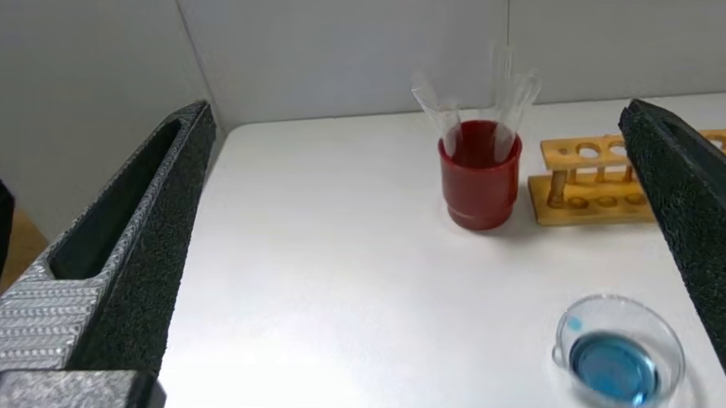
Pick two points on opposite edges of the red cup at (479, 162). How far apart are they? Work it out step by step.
True size ≈ 11.4 cm
Edge pixels: (479, 120), (479, 230)
Apparent size = 230 - 120 = 110 px
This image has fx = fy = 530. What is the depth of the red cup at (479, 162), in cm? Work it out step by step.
Depth = focal length · true size / apparent size = 530 · 11.4 / 110 = 54.9 cm
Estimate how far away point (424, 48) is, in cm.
68.2
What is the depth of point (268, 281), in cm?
53.4
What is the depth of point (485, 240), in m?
0.538
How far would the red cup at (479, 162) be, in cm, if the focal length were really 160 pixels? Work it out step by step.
Depth = focal length · true size / apparent size = 160 · 11.4 / 110 = 16.6 cm
